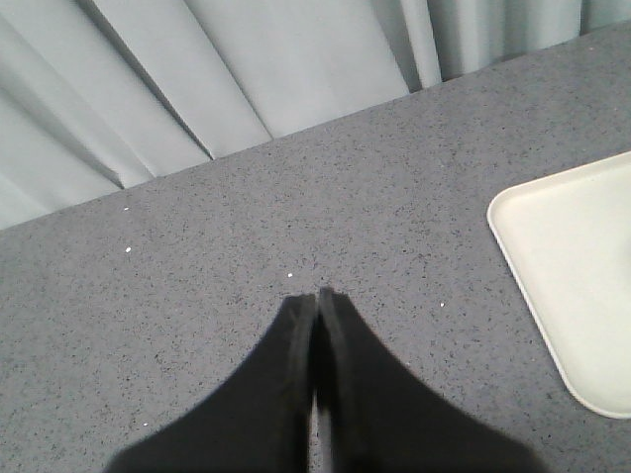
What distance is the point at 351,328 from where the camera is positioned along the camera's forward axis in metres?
0.100

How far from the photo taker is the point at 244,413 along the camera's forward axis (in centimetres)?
7.0

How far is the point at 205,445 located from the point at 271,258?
1.552 feet

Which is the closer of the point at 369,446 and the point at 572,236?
the point at 369,446

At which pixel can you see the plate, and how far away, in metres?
(573, 257), 0.423 metres

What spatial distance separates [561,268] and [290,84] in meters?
0.371

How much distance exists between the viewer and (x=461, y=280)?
1.466 ft

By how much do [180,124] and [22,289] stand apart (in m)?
0.296

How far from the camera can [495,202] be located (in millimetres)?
468

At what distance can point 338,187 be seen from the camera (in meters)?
0.565

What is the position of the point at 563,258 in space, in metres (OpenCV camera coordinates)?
(0.215, 0.019, 0.425)

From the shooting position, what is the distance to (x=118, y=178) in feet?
2.252

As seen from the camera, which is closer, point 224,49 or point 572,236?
point 572,236

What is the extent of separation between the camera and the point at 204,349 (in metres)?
0.492

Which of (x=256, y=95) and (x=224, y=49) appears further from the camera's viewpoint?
(x=256, y=95)

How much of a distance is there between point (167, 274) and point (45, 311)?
16.6 centimetres

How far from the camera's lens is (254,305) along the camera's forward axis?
0.505m

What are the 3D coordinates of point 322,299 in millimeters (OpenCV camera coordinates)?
(2, 15, 117)
